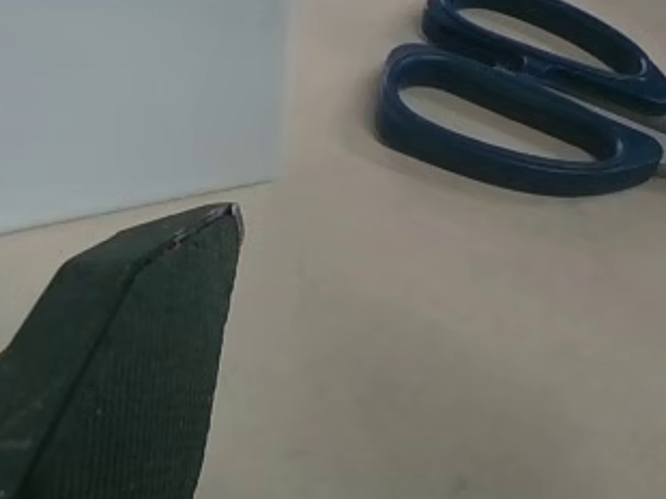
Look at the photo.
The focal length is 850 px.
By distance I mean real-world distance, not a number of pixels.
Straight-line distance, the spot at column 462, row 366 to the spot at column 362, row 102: 80 millimetres.
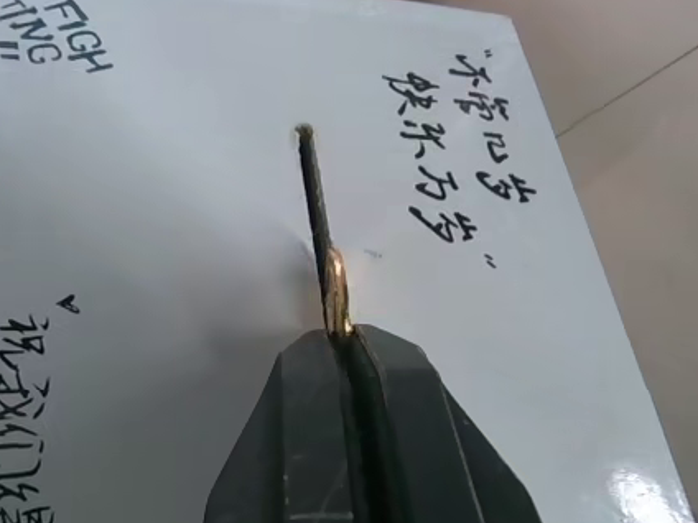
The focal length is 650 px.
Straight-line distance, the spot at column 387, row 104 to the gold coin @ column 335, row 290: 56 millimetres.
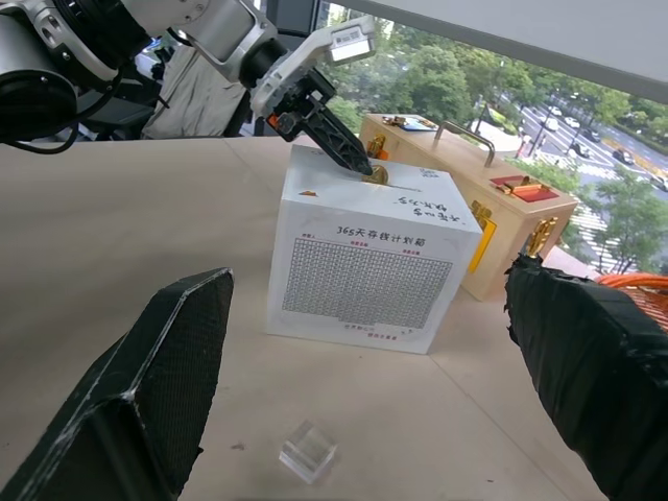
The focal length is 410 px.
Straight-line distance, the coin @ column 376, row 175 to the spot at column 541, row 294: 310 millimetres.
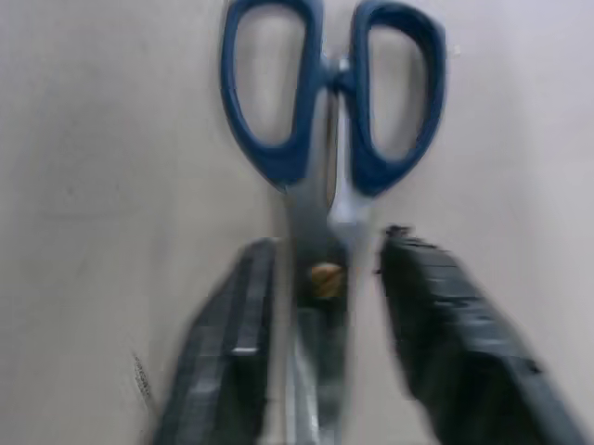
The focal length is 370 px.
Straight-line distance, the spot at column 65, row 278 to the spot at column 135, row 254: 21 millimetres.
